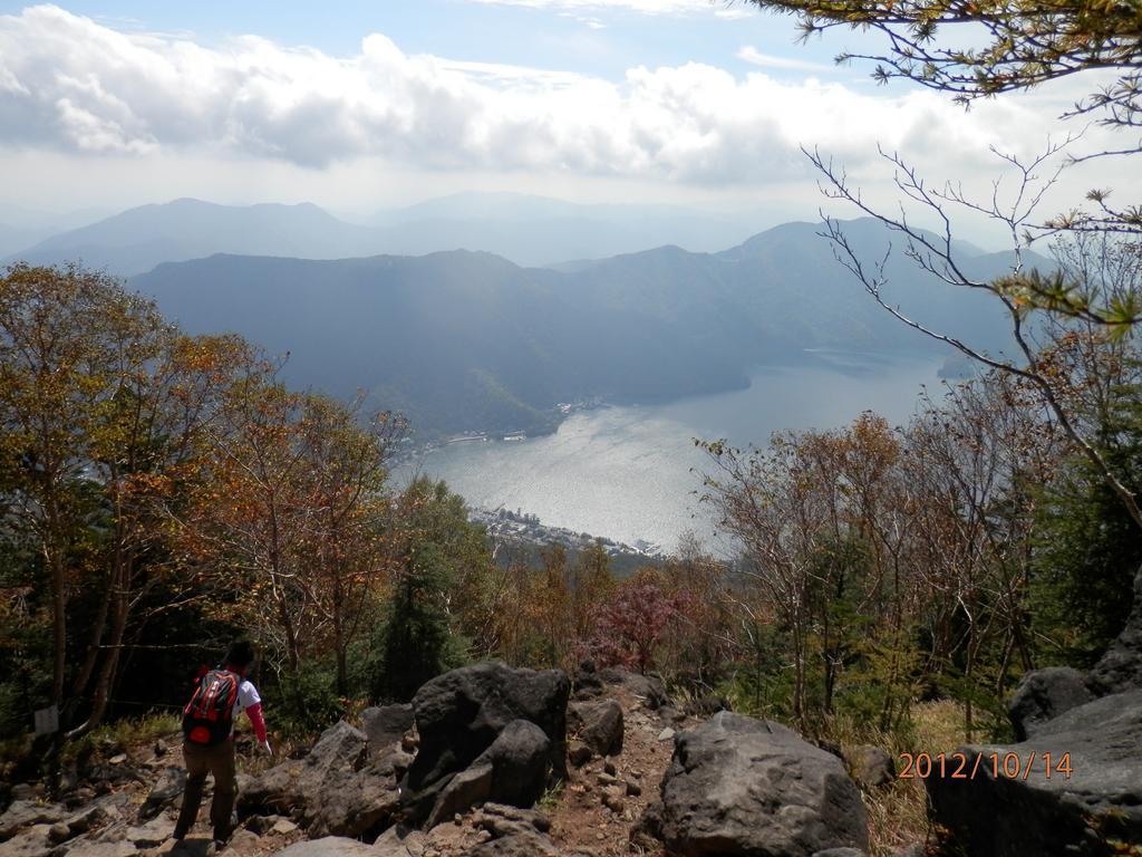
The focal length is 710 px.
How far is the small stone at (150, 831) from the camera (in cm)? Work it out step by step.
Opposite edges: (129, 840), (174, 821)
Real size ≈ 40.5 cm
Apparent size = √((174 − 129)² + (840 − 821)²) = 49 px
Distance = focal length × real size / apparent size = 710 × 40.5 / 49 = 586.8 cm
